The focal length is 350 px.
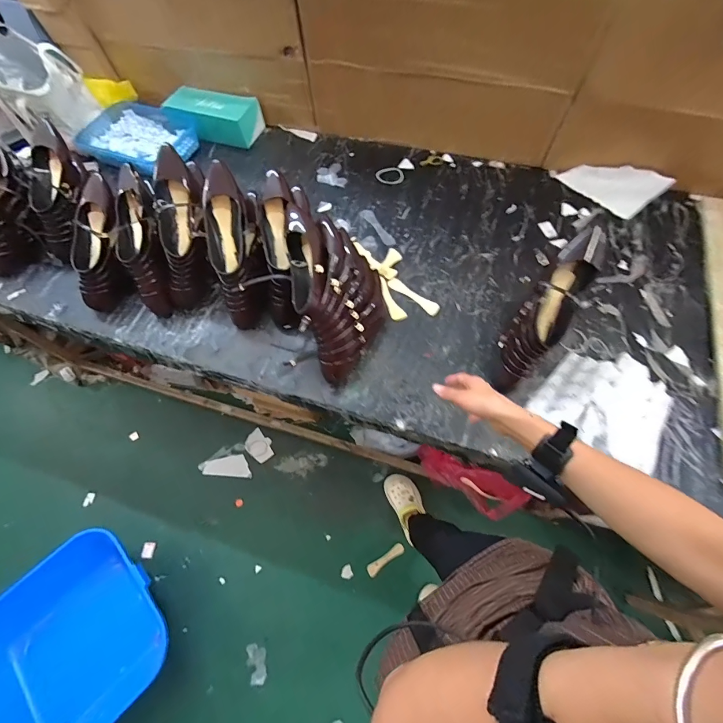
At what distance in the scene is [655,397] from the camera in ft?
2.278

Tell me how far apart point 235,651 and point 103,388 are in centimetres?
116.8

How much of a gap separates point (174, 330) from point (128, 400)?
889 mm

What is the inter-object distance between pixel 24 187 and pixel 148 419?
35.41 inches

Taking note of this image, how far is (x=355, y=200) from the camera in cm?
101.5

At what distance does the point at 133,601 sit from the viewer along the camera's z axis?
1340 millimetres

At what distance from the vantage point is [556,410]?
2.369 ft

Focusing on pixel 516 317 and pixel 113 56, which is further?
pixel 113 56

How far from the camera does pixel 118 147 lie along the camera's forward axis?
42.91 inches

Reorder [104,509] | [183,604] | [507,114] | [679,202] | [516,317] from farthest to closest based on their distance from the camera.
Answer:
1. [104,509]
2. [183,604]
3. [507,114]
4. [679,202]
5. [516,317]

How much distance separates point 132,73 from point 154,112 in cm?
18.0

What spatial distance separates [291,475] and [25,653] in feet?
3.317

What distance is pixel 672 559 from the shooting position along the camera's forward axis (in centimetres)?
33.2

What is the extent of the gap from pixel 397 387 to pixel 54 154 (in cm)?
103.8

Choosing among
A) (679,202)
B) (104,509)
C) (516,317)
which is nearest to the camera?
(516,317)

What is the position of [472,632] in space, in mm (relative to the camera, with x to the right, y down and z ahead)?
(131, 319, 410)

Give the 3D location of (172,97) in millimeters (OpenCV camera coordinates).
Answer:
(-631, -883, 1162)

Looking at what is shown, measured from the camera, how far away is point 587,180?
1.000 meters

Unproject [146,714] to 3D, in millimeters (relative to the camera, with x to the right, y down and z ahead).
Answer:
(-825, 1355, 1334)

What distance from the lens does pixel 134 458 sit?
56.13 inches

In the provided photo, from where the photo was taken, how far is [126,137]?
1.120m

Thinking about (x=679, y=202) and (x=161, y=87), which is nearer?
(x=679, y=202)

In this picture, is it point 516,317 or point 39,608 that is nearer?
point 516,317
